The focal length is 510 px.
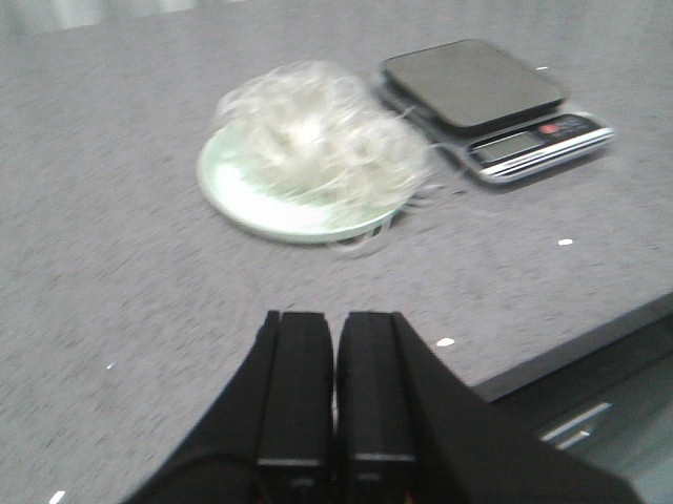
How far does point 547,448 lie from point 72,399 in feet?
0.98

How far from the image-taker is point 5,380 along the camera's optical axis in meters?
0.30

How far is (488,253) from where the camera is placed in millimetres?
381

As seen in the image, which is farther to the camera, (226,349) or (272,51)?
(272,51)

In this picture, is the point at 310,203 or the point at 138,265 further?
the point at 310,203

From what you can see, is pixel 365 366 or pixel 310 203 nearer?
pixel 365 366

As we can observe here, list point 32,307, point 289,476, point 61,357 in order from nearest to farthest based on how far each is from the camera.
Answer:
1. point 289,476
2. point 61,357
3. point 32,307

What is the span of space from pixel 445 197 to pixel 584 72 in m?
0.29

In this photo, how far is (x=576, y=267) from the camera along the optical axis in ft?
1.22

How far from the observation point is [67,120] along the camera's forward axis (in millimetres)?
512

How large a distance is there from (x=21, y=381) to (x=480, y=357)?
10.74 inches

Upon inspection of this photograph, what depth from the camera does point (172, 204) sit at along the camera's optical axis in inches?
16.51

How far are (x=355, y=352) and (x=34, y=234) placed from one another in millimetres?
375

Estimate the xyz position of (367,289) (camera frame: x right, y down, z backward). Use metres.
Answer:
(0.021, 0.042, -0.356)

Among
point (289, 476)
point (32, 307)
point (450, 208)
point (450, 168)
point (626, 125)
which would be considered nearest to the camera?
point (289, 476)

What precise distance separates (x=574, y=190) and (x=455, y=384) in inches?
15.61

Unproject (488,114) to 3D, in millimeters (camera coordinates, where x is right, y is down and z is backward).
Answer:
(133, -100, -455)

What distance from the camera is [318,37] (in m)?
0.66

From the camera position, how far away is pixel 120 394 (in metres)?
0.30

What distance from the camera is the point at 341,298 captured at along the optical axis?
13.76 inches

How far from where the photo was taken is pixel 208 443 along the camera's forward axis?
71mm

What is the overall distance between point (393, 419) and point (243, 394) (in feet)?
0.08

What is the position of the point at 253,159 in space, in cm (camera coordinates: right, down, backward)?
(-6.5, -5.4, -39.8)
